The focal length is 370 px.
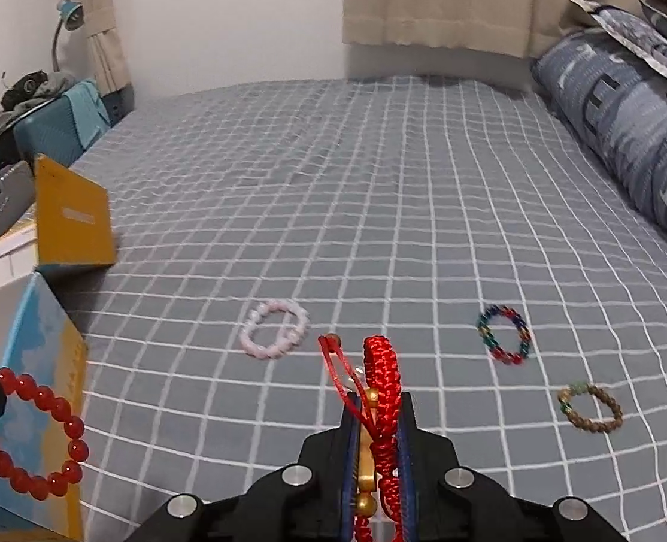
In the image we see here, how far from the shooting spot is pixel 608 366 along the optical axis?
0.915 ft

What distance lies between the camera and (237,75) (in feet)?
3.68

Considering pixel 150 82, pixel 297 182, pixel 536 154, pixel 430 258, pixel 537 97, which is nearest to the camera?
pixel 430 258

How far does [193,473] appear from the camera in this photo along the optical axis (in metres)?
0.25

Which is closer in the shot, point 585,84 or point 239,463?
point 239,463

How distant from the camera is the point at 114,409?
0.30 meters

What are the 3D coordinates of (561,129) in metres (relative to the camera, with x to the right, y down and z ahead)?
(0.588, -0.403, 0.801)

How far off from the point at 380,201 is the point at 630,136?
51.3cm

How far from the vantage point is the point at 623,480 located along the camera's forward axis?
0.633 feet

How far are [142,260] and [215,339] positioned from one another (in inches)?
8.98

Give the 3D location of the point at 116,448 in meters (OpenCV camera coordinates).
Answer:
(-0.206, 0.152, 0.267)

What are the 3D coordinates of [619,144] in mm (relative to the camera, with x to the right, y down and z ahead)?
(553, -277, 544)

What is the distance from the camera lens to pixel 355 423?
0.308 ft

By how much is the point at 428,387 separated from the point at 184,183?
63.3 centimetres

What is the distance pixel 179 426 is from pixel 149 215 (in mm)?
452

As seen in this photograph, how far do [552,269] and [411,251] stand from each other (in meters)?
0.18

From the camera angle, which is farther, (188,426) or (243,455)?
(188,426)

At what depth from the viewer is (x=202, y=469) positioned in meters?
0.25

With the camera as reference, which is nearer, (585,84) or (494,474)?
(494,474)

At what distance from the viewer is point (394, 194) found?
587 mm

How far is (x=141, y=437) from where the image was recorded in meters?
0.28

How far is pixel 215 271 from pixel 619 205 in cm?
71.4

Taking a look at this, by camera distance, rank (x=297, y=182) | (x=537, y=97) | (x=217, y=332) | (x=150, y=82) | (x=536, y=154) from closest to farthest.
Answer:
1. (x=217, y=332)
2. (x=297, y=182)
3. (x=536, y=154)
4. (x=537, y=97)
5. (x=150, y=82)
